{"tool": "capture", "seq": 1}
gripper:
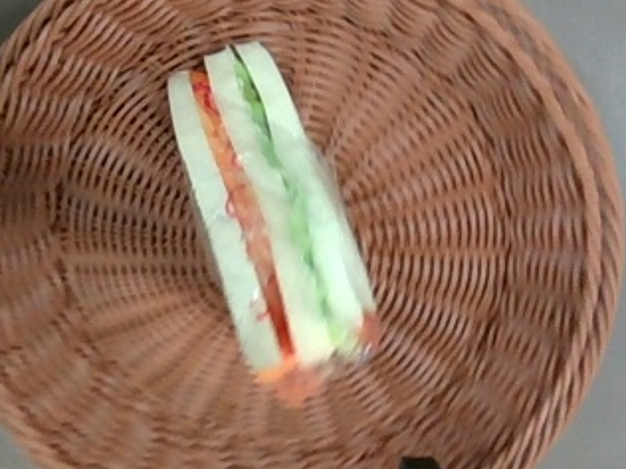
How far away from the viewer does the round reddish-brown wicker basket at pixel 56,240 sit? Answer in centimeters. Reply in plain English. Its depth is about 37.3 centimetres.
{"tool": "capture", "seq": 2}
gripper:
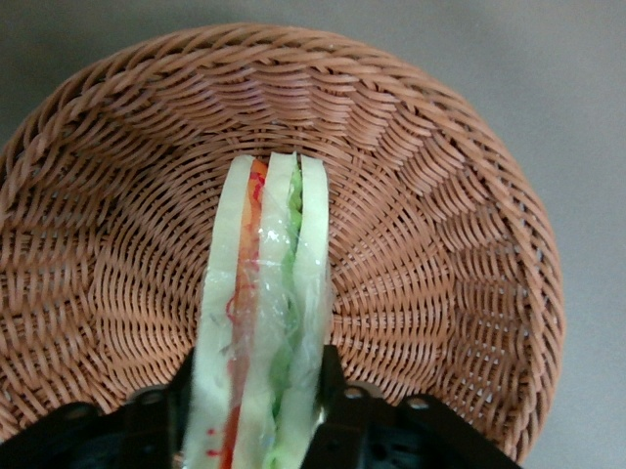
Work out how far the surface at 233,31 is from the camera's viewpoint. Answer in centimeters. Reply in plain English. Its depth is about 15.7 centimetres.
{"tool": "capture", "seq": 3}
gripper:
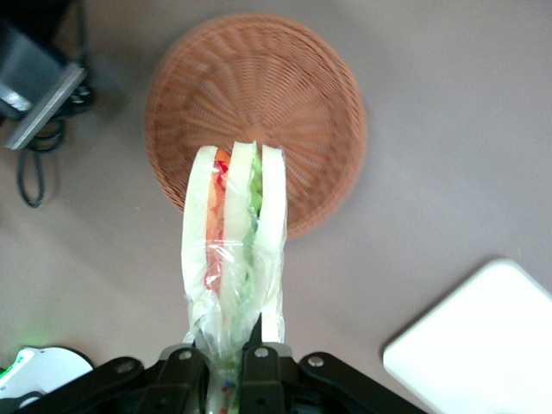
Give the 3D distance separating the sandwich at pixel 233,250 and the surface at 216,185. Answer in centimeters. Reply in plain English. They're about 3.2 centimetres apart.
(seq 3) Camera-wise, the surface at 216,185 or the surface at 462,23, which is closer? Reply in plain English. Pretty sure it's the surface at 216,185.
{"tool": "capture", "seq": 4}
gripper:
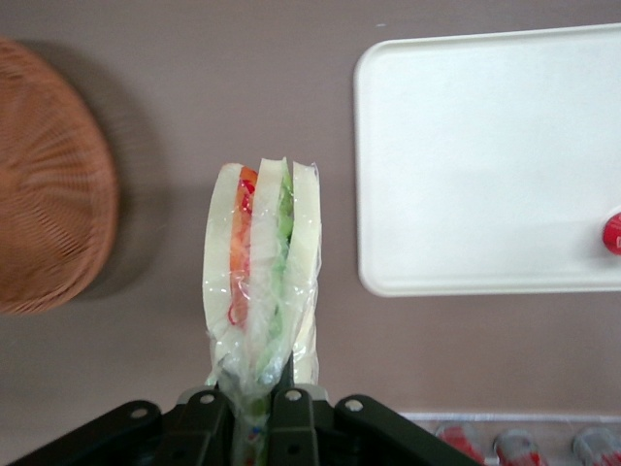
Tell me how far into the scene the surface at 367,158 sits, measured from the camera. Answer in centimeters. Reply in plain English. It's 39.9 centimetres away.
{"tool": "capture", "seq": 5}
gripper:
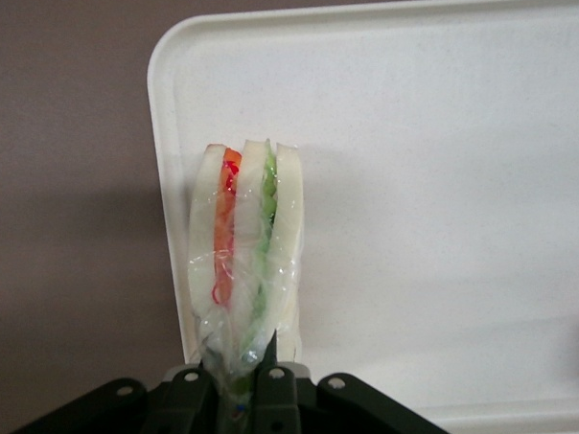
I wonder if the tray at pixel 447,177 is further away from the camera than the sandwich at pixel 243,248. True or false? true
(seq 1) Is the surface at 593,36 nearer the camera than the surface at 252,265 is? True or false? false
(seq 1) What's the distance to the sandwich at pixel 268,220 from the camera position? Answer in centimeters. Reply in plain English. Depth: 28.1 centimetres.
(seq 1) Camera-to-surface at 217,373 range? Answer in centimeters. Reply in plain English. Its depth is about 38.6 centimetres.
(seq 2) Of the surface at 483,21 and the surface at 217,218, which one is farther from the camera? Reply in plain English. The surface at 483,21, it's more distant.
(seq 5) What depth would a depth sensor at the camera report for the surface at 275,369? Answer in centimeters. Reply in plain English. It's 12.0 centimetres away.
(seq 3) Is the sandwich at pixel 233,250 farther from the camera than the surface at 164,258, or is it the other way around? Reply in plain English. The surface at 164,258 is further.
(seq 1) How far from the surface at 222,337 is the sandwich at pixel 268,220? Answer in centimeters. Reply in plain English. Roughly 11.7 centimetres in a straight line.
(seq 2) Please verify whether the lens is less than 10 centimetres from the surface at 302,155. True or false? false
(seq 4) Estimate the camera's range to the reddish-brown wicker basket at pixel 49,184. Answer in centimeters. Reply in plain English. The camera is 42.4 centimetres from the reddish-brown wicker basket at pixel 49,184.
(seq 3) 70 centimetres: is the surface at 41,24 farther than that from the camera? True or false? false
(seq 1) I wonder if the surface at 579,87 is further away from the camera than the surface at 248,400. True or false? false
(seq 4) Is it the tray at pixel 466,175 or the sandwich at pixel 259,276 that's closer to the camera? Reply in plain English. The sandwich is in front.
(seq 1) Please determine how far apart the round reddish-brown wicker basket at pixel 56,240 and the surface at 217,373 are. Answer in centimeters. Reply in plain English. 10.3 centimetres or so.
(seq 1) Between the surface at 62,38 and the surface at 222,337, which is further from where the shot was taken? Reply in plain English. That's the surface at 222,337.
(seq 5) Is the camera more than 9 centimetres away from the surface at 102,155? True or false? true
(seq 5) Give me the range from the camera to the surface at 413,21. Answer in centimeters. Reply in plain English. Its depth is about 20.4 centimetres.
